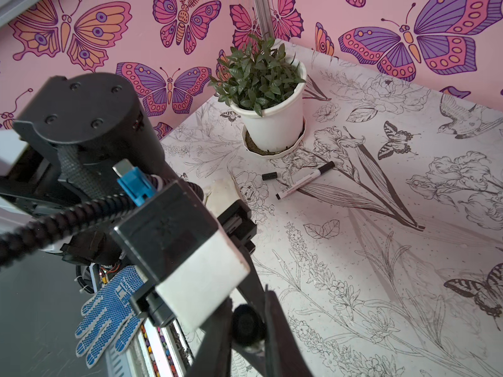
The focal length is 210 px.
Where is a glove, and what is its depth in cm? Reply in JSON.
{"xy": [108, 312], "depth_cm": 44.7}
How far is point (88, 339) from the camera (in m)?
0.435
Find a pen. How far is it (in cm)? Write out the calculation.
Location: (328, 166)
Opposite edges: (277, 197), (333, 162)
Span in the image = sqrt((333 - 277)^2 + (197 - 162)^2) = 66 px
True span ≈ 13.8 cm
Depth = focal length * true span / span in the image = 210 * 13.8 / 66 = 43.9 cm
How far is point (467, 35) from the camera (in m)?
0.385
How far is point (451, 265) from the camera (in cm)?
32.1
